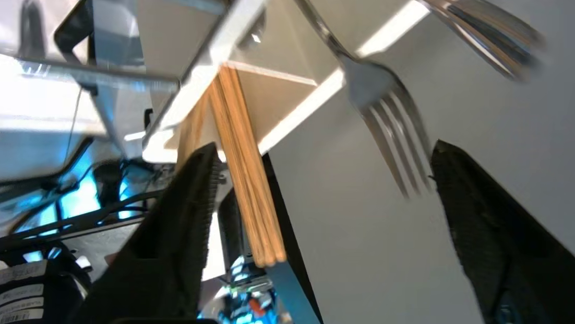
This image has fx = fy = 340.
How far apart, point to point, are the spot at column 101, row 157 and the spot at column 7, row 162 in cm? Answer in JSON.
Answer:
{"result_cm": 25}
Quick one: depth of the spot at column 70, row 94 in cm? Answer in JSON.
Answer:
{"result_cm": 89}
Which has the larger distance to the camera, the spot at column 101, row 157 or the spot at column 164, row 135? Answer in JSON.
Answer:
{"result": "spot at column 101, row 157"}
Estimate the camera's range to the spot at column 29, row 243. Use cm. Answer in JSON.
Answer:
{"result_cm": 36}
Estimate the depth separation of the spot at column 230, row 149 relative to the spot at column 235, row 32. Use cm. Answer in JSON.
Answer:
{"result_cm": 7}
